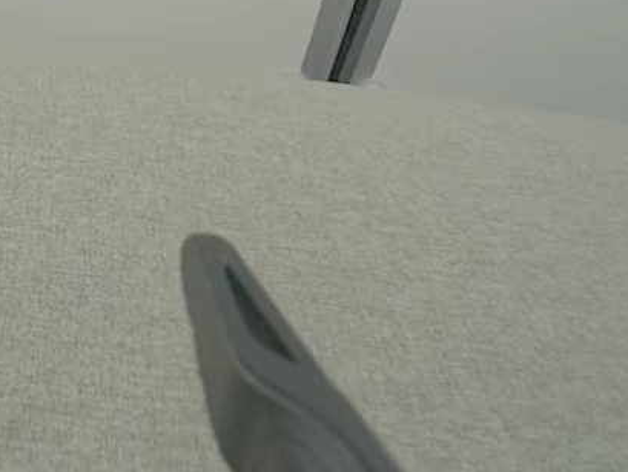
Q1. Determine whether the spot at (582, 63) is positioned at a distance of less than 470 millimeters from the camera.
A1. No

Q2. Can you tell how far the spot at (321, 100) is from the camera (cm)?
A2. 39.0 centimeters

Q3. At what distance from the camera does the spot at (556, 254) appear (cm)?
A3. 31.3 centimeters

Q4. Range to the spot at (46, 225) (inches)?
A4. 9.6 inches

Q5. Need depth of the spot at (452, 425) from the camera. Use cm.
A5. 22.7 centimeters

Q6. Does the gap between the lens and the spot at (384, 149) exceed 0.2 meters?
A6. Yes

